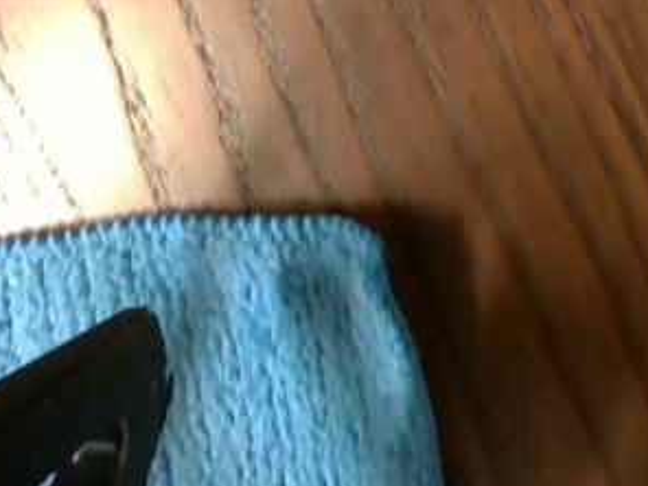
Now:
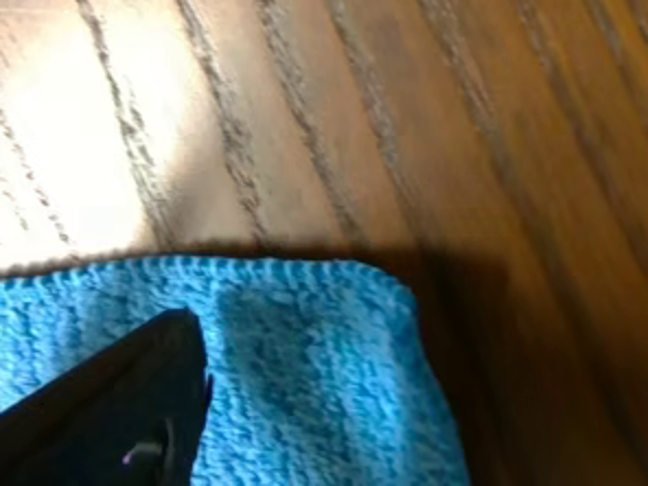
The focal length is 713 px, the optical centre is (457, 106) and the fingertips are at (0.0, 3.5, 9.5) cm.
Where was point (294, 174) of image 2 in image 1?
[278, 144]
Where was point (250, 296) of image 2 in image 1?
[241, 247]
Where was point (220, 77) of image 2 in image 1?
[213, 62]
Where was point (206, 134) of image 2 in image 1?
[202, 111]
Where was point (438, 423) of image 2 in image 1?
[403, 354]
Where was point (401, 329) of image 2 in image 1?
[373, 273]
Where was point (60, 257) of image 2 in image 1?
[68, 219]
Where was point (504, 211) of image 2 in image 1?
[459, 174]
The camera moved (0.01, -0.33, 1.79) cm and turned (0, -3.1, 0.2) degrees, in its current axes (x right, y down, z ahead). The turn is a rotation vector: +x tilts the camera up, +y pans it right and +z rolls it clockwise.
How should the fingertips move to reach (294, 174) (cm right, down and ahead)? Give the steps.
In image 1: (278, 144)
Lens distortion: small
With the camera's turn undone = (278, 144) rotated by (0, 3.1, -0.2) degrees = (319, 144)
Disparity in y = 144 - 174 = -30 px
Pixels from centre = 144 - 106 = 38 px
Depth = (focal length * move down - pixels from centre * move ahead) / disparity = (713 * (-0.33) - 38 * 1.79) / (-30) = (-235.29 - 68.02) / (-30) = -303.31 / (-30) = 10.1 cm
Right of the camera = (x - centre x) * depth / focal length = (294 - 457) * 10.1 / 713 = -2.3 cm
Down from the camera = (y - centre y) * depth / focal length = (174 - 106) * 10.1 / 713 = 1.0 cm
From the fingertips = (right, down, depth) - fingertips = (-2.3, 1.0, 10.1) - (0.0, 3.5, 9.5) = (-2.3, -2.5, 0.6) cm
If I closed now, would that point be between the fingertips? no
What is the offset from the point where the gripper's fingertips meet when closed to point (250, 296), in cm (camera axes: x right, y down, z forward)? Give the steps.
In image 1: (241, 247)
Lens distortion: small
With the camera's turn undone = (241, 247) rotated by (0, 3.1, -0.2) degrees = (283, 246)
Disparity in y = 246 - 296 = -50 px
Pixels from centre = 246 - 106 = 140 px
Depth = (focal length * move down - pixels from centre * move ahead) / disparity = (713 * (-0.33) - 140 * 1.79) / (-50) = (-235.29 - 250.6) / (-50) = -485.89 / (-50) = 9.7 cm
Right of the camera = (x - centre x) * depth / focal length = (250 - 457) * 9.7 / 713 = -2.8 cm
Down from the camera = (y - centre y) * depth / focal length = (296 - 106) * 9.7 / 713 = 2.6 cm
From the fingertips = (right, down, depth) - fingertips = (-2.8, 2.6, 9.7) - (0.0, 3.5, 9.5) = (-2.8, -0.9, 0.2) cm
If I closed now, would that point be between the fingertips? maybe
